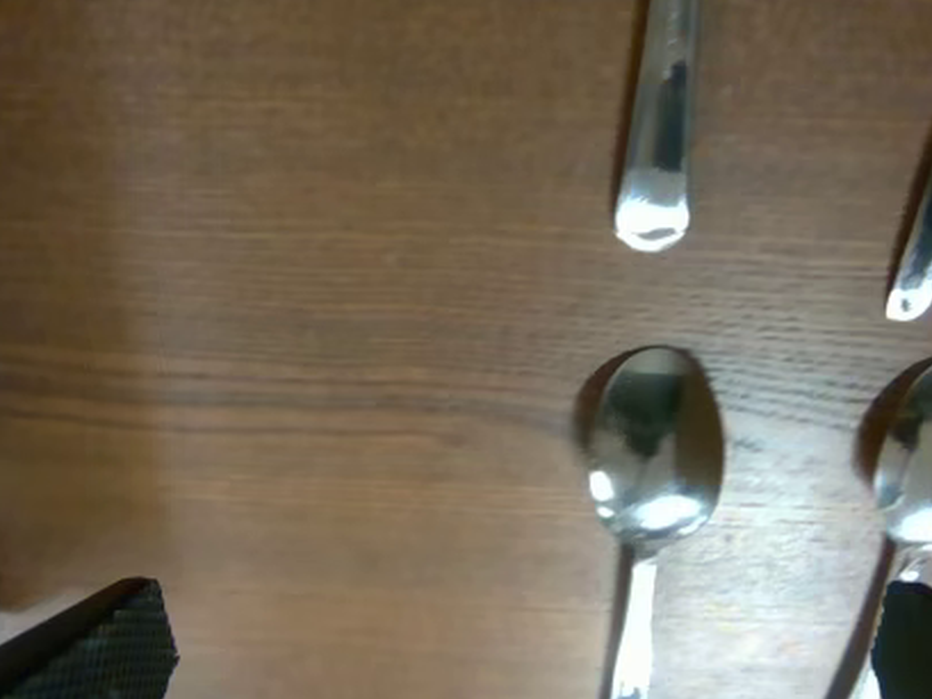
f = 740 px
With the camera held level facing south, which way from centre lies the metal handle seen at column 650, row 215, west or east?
West

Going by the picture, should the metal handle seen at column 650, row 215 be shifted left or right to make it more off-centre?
Right

